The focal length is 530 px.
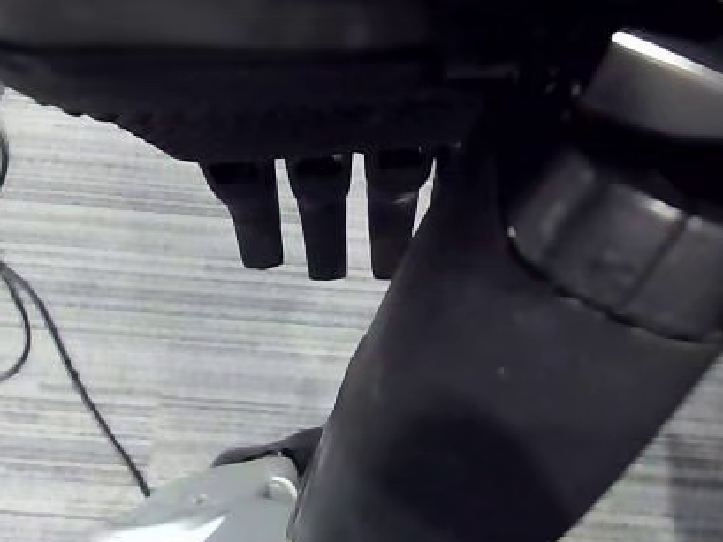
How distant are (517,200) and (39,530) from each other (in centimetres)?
67.4

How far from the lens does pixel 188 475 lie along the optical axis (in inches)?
22.32

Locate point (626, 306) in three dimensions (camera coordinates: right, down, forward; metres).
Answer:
(0.024, 0.003, 0.048)

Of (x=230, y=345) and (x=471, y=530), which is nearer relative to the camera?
(x=471, y=530)

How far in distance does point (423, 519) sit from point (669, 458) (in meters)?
0.650

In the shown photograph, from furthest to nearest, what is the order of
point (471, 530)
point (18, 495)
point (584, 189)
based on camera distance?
point (18, 495) > point (471, 530) > point (584, 189)

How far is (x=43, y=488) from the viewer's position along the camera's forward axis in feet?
1.841

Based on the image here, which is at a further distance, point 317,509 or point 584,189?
point 317,509

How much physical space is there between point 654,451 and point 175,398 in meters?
0.540

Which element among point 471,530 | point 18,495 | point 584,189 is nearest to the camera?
point 584,189

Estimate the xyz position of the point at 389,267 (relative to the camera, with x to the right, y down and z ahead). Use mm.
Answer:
(9, -1, 165)

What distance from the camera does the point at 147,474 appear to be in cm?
56.6

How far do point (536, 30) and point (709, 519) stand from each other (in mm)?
711

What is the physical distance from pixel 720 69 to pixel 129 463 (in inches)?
24.95

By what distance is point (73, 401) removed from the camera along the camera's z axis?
0.582 metres

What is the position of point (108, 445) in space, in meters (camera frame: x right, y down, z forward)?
(-0.274, 0.191, 0.572)

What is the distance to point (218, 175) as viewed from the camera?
4.74 inches

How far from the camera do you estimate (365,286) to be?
62.9cm

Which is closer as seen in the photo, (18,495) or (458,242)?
(458,242)

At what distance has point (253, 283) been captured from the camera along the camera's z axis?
622 mm

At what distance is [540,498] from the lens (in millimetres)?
62

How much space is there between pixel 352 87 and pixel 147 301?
0.603 m

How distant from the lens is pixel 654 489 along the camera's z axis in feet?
1.926
